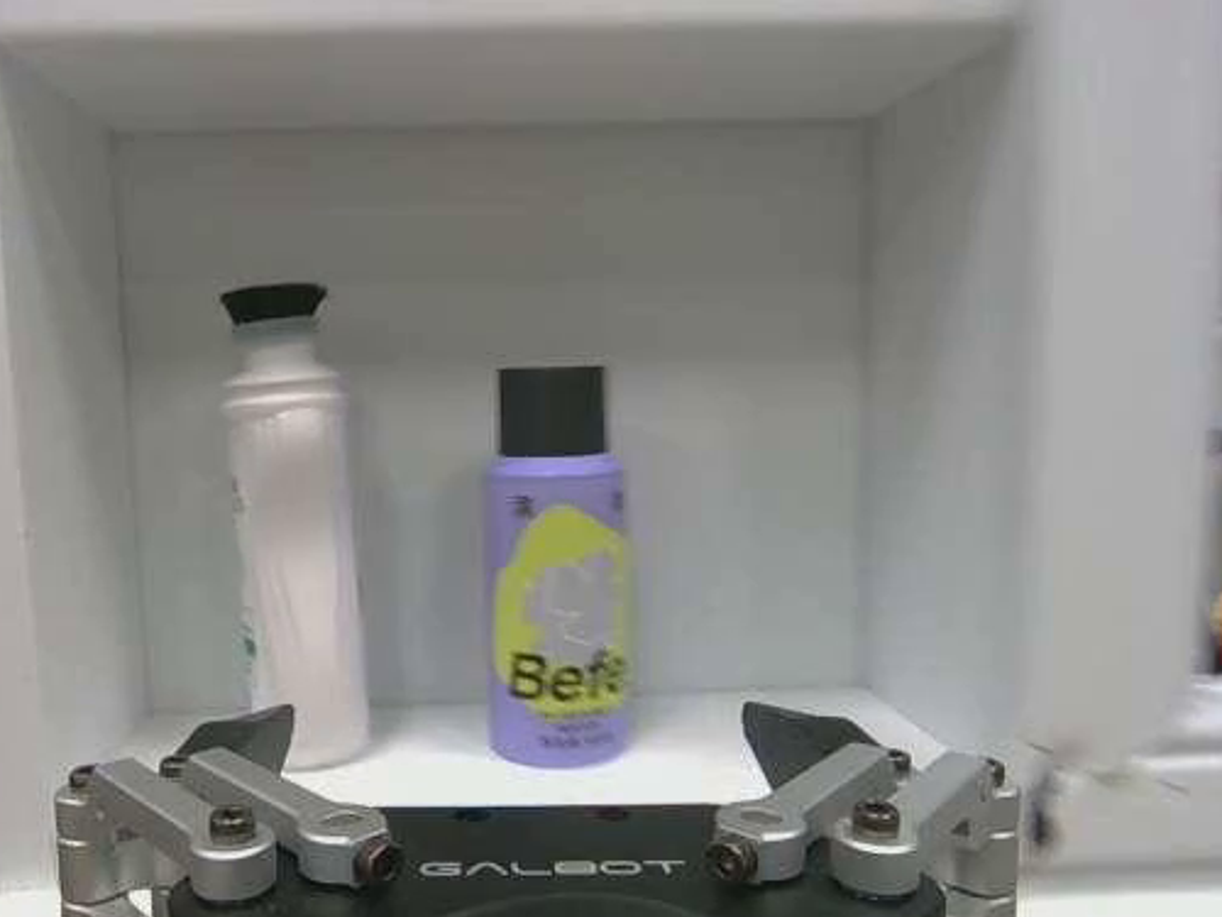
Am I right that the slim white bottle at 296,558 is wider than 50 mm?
nope
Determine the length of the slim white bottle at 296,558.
15 cm
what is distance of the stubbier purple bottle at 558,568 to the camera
29 cm
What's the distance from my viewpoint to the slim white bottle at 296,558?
29 cm
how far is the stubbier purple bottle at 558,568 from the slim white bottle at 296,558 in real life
8 cm
